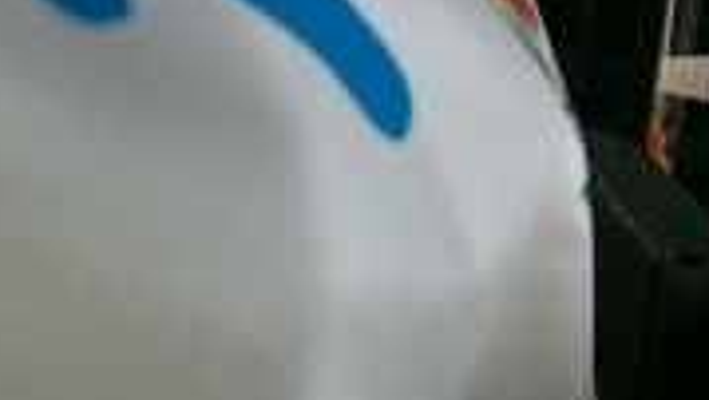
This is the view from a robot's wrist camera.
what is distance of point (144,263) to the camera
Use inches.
2.1 in.
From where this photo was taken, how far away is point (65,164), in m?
0.052 m from the camera.
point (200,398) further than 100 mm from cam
No.
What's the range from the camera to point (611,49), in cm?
Depth: 165.7 cm.
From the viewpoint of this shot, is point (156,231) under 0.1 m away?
Yes.
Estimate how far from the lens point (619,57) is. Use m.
Maybe 1.654 m.
